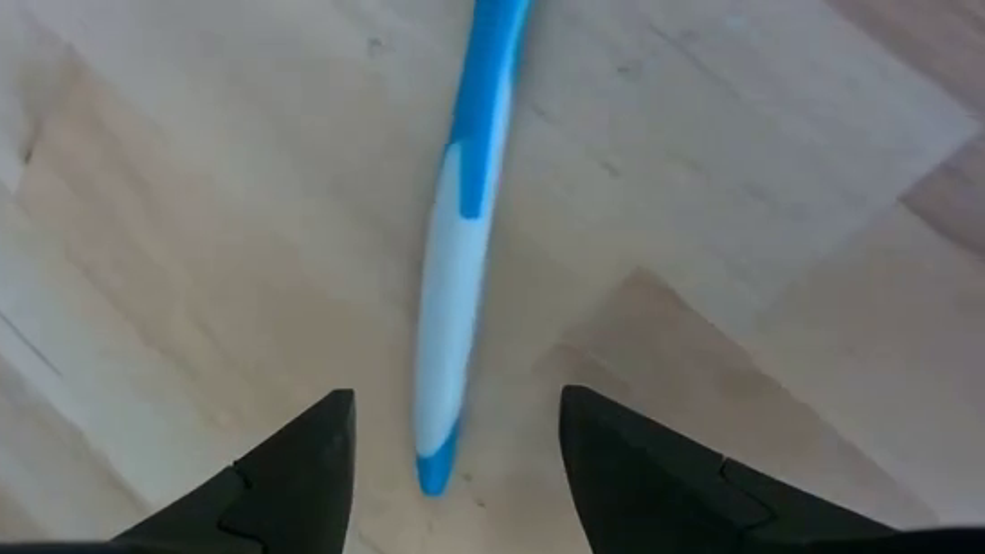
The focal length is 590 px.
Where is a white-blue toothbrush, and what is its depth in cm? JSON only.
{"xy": [454, 252], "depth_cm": 10.3}
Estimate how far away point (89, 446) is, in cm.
16.4
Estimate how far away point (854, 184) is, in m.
0.09
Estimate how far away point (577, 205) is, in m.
0.10
